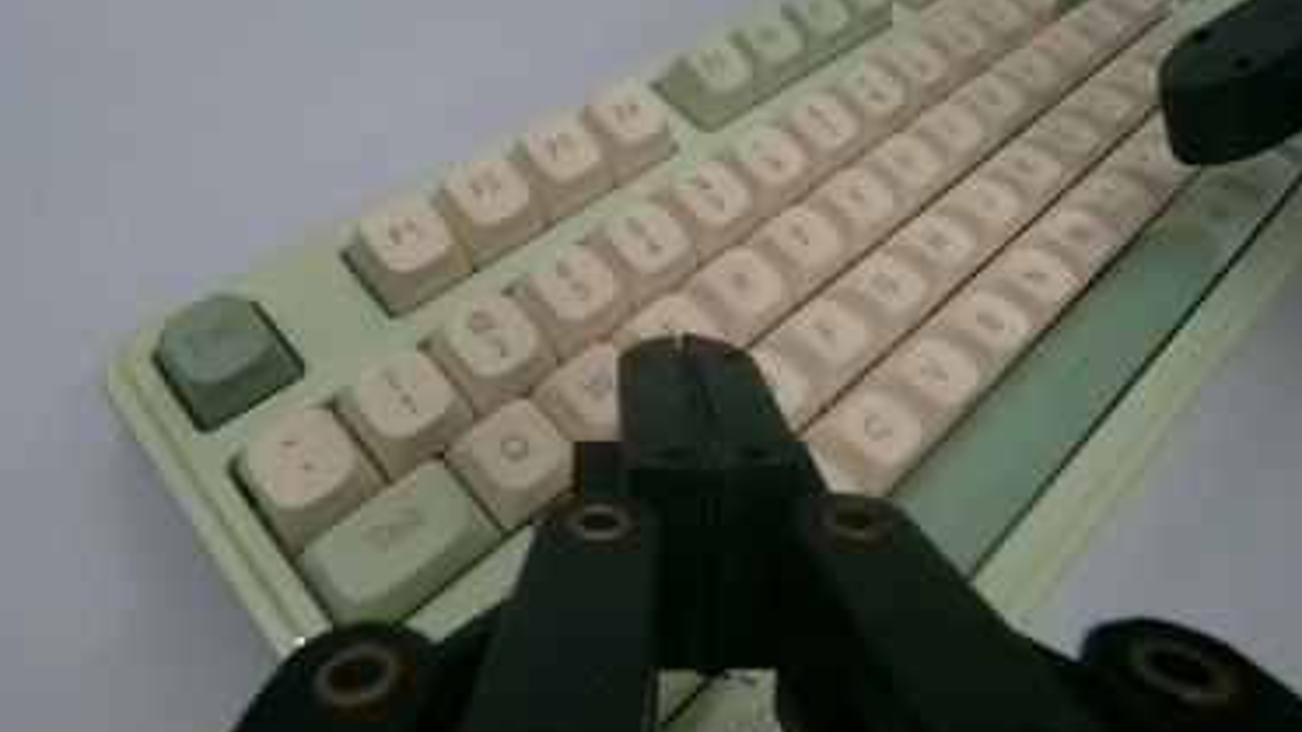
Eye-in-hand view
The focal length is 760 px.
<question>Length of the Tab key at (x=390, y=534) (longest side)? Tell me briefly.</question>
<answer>It's 2.6 cm long.</answer>
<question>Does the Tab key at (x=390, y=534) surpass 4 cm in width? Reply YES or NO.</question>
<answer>NO</answer>
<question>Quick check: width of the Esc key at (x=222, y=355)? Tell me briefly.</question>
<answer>2.0 cm</answer>
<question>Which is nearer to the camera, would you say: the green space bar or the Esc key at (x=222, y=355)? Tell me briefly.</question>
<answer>I'd say the Esc key.</answer>
